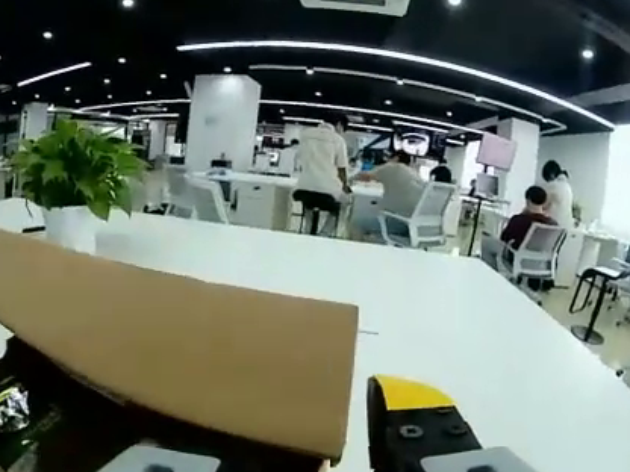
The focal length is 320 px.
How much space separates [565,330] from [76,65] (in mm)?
6229

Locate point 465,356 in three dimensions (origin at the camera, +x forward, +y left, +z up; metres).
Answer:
(0.436, -0.237, -0.188)

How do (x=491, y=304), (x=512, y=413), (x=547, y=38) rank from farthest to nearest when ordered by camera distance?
(x=547, y=38) > (x=491, y=304) > (x=512, y=413)

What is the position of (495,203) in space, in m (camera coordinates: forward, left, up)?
(3.401, -2.181, 0.388)

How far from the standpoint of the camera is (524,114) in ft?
15.11

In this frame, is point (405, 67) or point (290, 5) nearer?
point (290, 5)

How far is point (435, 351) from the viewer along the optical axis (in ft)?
1.47

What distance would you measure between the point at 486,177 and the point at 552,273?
134.8cm

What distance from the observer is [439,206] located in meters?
2.50

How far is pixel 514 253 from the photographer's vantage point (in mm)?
2483

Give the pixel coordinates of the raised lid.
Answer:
(161, 342)

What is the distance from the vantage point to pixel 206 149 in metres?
5.20

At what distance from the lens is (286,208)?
350.7 cm

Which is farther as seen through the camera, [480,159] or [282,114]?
[282,114]

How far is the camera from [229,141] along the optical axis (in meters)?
5.26

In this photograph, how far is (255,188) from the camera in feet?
10.78

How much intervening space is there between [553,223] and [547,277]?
0.58 m

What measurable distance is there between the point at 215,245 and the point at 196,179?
448 mm
